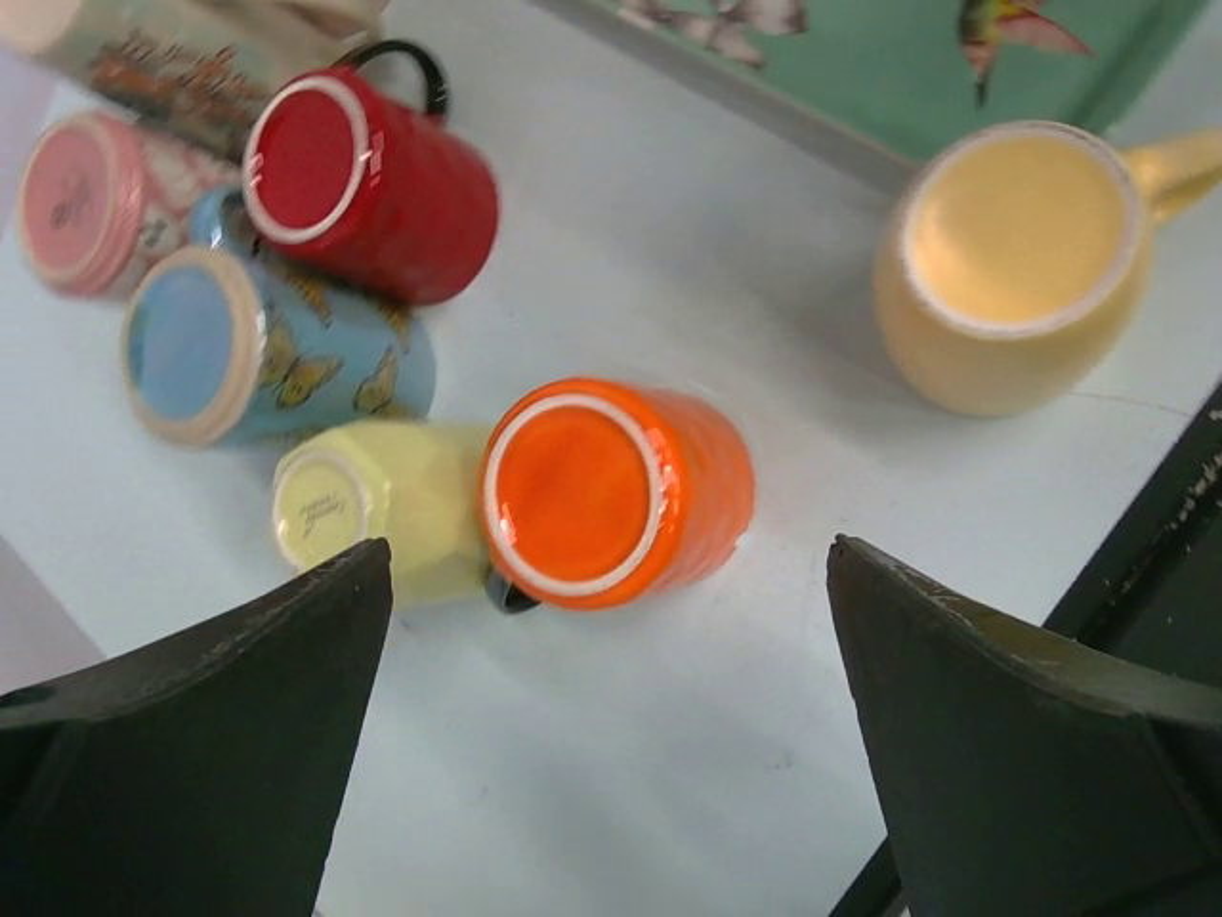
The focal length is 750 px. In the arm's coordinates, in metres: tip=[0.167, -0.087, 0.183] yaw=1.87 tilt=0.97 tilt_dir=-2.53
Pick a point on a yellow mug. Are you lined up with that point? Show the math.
Yellow mug: at (1012, 258)
Going straight down, the gripper lands at: (791, 514)
Offset right in the image: about 0.078 m
Offset up in the image: about 0.071 m
Image right, in the arm's axes = (cos(yaw), sin(yaw)) = (cos(1.87), sin(1.87)) = (-0.295, 0.956)
Image up, in the arm's axes = (-sin(yaw), cos(yaw)) = (-0.956, -0.295)
Move = offset right * image right + offset up * image up = 0.078 * (-0.295, 0.956) + 0.071 * (-0.956, -0.295) = (-0.091, 0.054) m
Goal = tip + move = (0.167, -0.087) + (-0.091, 0.054) = (0.076, -0.033) m
Distance to move = sqrt((-0.091)^2 + 0.054^2) = 0.106 m
Lined up (within 0.02 m)? 0.106 >= 0.02, so no
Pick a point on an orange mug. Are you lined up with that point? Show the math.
Orange mug: at (611, 488)
Going straight down, the gripper lands at: (791, 514)
Offset right in the image: about -0.044 m
Offset up in the image: about 0.011 m
Image right, in the arm's axes = (cos(yaw), sin(yaw)) = (cos(1.87), sin(1.87)) = (-0.295, 0.956)
Image up, in the arm's axes = (-sin(yaw), cos(yaw)) = (-0.956, -0.295)
Move = offset right * image right + offset up * image up = -0.044 * (-0.295, 0.956) + 0.011 * (-0.956, -0.295) = (0.002, -0.045) m
Goal = tip + move = (0.167, -0.087) + (0.002, -0.045) = (0.169, -0.132) m
Distance to move = sqrt(0.002^2 + (-0.045)^2) = 0.045 m
Lined up (within 0.02 m)? 0.045 >= 0.02, so no
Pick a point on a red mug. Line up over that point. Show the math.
Red mug: at (373, 180)
Going straight down, the gripper lands at: (791, 514)
Offset right in the image: about -0.150 m
Offset up in the image: about 0.136 m
Image right, in the arm's axes = (cos(yaw), sin(yaw)) = (cos(1.87), sin(1.87)) = (-0.295, 0.956)
Image up, in the arm's axes = (-sin(yaw), cos(yaw)) = (-0.956, -0.295)
Move = offset right * image right + offset up * image up = -0.150 * (-0.295, 0.956) + 0.136 * (-0.956, -0.295) = (-0.086, -0.184) m
Goal = tip + move = (0.167, -0.087) + (-0.086, -0.184) = (0.081, -0.271) m
Distance to move = sqrt((-0.086)^2 + (-0.184)^2) = 0.203 m
Lined up before the move (within 0.02 m)? 0.203 >= 0.02, so no
